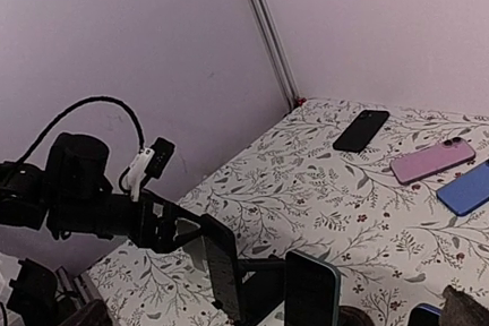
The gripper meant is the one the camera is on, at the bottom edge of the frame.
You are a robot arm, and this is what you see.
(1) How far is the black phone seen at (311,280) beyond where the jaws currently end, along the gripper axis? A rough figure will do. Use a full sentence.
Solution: Along the gripper's pointing direction, the black phone seen at (311,280) lies ahead of the fingertips by 20 cm.
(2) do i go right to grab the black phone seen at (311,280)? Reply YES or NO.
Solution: YES.
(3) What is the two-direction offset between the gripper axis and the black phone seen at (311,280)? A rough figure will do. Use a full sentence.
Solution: To line the gripper up with the black phone seen at (311,280) in its own frame, it should move 4 cm right and 20 cm down.
